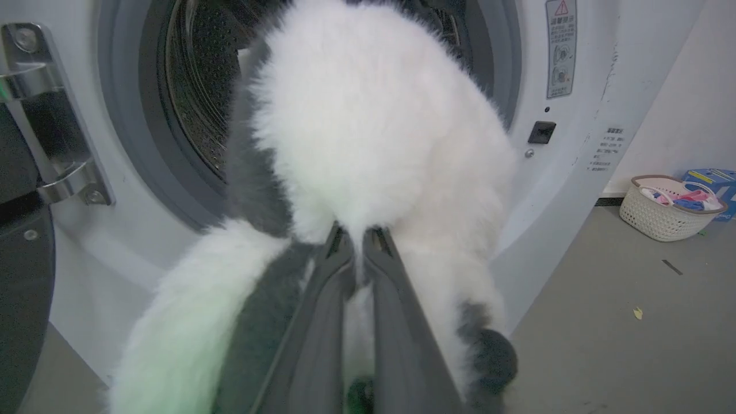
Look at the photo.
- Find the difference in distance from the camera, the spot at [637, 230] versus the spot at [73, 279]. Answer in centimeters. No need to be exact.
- 75 cm
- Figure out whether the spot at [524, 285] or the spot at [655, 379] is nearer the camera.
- The spot at [524, 285]
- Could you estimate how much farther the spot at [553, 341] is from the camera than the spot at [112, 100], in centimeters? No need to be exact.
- 43 cm
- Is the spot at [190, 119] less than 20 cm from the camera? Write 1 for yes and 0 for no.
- 0
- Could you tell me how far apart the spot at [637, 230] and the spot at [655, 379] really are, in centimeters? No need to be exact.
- 67 cm
